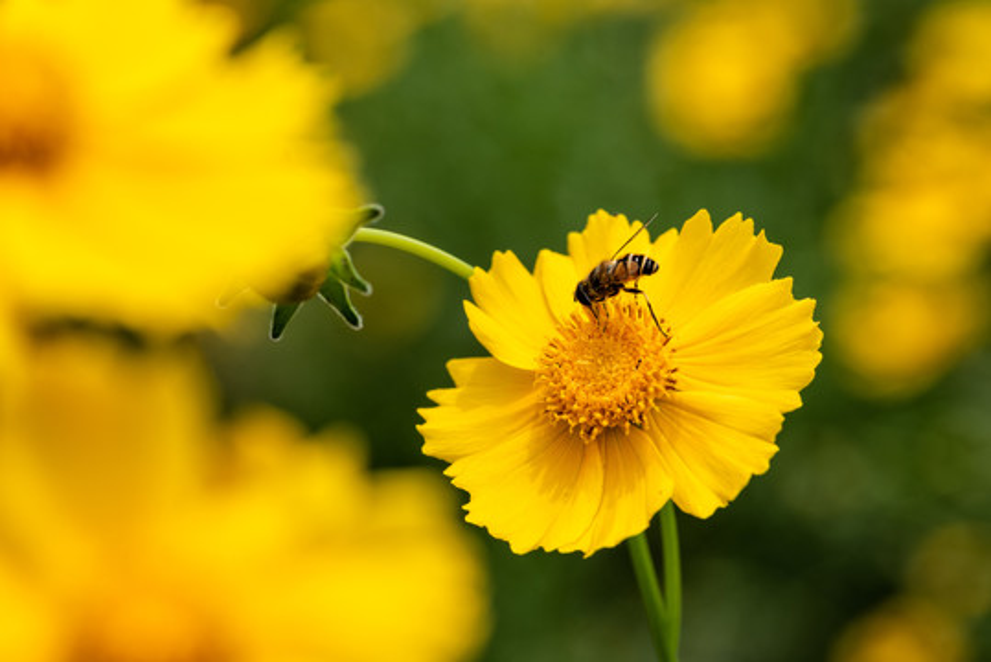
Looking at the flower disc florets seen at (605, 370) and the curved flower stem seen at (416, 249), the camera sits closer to the curved flower stem.
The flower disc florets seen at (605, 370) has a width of 1.7 centimeters.
